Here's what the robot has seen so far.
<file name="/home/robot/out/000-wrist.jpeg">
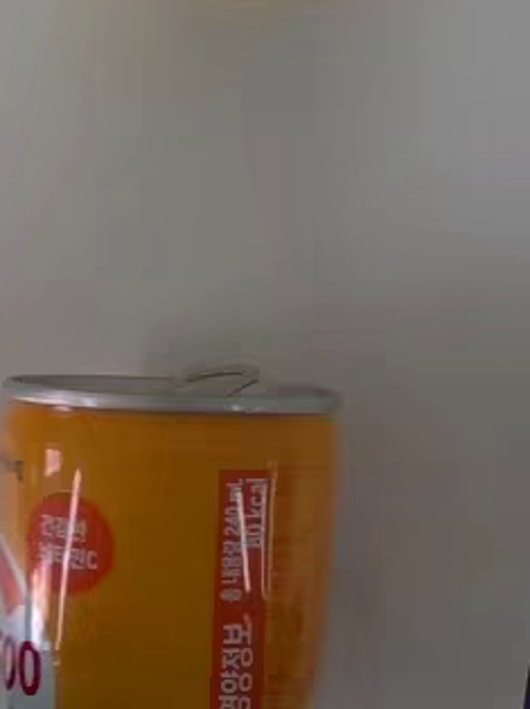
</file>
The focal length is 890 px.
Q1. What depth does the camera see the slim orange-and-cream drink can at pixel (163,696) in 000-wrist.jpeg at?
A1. 0.114 meters or so.

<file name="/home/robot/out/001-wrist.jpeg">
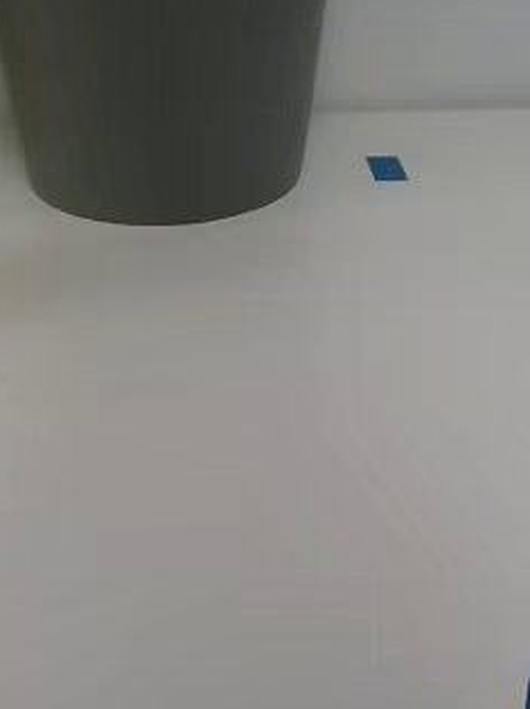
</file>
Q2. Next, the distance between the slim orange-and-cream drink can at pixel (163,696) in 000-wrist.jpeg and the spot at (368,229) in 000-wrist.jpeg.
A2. Estimated: 0.089 meters.

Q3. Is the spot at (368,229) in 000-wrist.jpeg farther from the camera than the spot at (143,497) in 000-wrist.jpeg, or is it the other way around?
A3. Looks like the spot at (368,229) in 000-wrist.jpeg.

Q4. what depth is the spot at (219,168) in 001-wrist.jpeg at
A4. Roughly 0.451 meters from the viewpoint.

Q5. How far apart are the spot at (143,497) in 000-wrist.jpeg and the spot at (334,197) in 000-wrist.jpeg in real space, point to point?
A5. About 0.073 meters apart.

